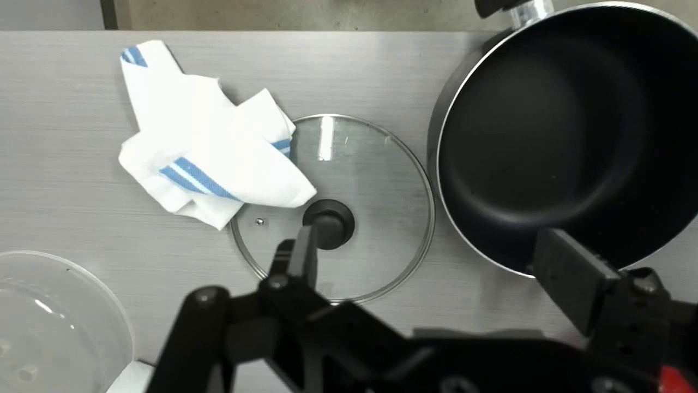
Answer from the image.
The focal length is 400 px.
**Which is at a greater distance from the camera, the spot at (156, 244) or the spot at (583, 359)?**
the spot at (156, 244)

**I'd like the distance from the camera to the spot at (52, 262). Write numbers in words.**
five hundred thirty-eight millimetres

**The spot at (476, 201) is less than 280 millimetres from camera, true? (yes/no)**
no

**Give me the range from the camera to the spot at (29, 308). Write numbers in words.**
five hundred forty-nine millimetres

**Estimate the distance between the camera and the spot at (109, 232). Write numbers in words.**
five hundred nineteen millimetres

